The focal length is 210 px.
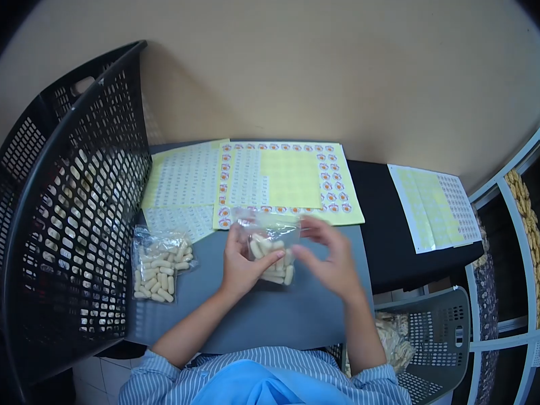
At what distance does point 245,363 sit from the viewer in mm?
170

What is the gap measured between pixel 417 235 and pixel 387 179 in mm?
214

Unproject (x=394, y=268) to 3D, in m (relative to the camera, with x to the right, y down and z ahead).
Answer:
(0.407, 0.213, 0.567)

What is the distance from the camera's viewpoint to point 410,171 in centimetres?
64.0

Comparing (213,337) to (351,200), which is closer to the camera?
(213,337)

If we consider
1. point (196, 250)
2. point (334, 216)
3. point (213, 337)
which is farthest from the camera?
point (334, 216)

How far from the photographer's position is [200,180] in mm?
466

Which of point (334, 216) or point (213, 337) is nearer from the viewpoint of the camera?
point (213, 337)

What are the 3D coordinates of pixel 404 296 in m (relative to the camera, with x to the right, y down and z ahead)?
(1.106, 0.760, 1.320)

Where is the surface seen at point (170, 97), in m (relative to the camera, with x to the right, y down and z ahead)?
(-0.230, -0.243, 0.396)

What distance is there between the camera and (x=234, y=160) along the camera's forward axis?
1.638 ft

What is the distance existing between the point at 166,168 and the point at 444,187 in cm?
100.3

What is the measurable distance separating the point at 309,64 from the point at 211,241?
20.29 inches

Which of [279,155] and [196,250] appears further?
[279,155]

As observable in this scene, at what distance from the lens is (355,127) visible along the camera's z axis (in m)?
0.566

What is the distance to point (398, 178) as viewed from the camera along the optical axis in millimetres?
615

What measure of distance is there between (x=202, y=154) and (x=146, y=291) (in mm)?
350

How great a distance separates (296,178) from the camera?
48.1cm

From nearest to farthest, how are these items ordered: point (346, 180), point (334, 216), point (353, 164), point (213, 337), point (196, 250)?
point (213, 337), point (196, 250), point (334, 216), point (346, 180), point (353, 164)

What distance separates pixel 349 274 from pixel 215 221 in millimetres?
274

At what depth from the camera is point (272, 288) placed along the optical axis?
1.190ft

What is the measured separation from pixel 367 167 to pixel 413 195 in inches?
7.57

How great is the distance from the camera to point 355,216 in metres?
0.435
